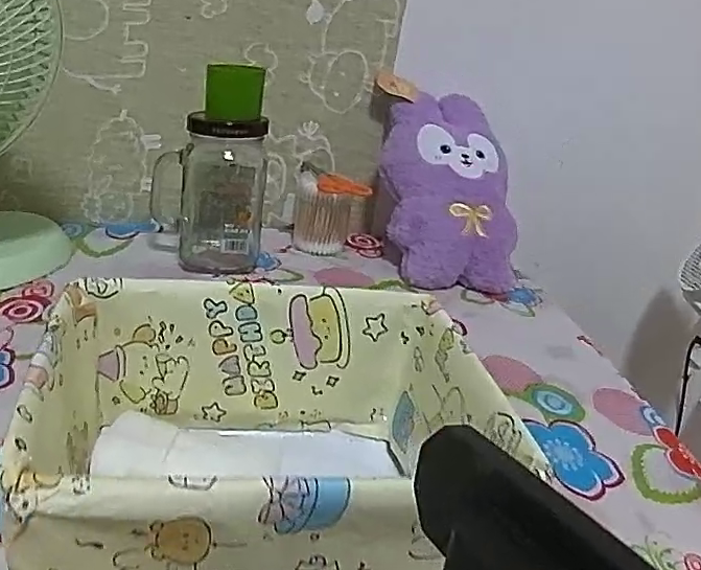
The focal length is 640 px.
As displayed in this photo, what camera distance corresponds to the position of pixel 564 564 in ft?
0.228

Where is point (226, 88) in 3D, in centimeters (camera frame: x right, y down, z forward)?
(-10.2, -17.1, 52.8)

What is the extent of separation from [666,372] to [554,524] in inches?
40.28

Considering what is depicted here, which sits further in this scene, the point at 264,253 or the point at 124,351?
the point at 264,253

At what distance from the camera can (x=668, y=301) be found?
902mm

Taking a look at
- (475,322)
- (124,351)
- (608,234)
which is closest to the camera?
(124,351)

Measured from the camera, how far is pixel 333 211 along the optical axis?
2.109 feet

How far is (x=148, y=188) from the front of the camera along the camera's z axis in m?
0.673

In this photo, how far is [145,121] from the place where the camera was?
643 mm

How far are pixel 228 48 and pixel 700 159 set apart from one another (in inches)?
25.61

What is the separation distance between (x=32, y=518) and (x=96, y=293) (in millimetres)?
152

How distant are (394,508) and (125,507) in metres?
0.086

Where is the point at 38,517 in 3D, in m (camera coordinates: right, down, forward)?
(-0.094, 0.068, 0.168)

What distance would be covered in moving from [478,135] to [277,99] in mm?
215

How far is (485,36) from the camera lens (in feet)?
2.256

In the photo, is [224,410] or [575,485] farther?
[575,485]

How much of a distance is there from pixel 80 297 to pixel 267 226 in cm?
42.5

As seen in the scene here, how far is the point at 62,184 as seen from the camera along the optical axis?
2.116ft

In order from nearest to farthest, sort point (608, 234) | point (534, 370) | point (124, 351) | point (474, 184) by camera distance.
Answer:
point (124, 351) < point (534, 370) < point (474, 184) < point (608, 234)

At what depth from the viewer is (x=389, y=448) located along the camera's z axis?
14.29 inches

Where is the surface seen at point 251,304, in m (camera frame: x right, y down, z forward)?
(-0.050, 0.010, 0.325)

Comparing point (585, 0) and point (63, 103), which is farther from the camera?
point (585, 0)

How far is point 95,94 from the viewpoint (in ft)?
2.027
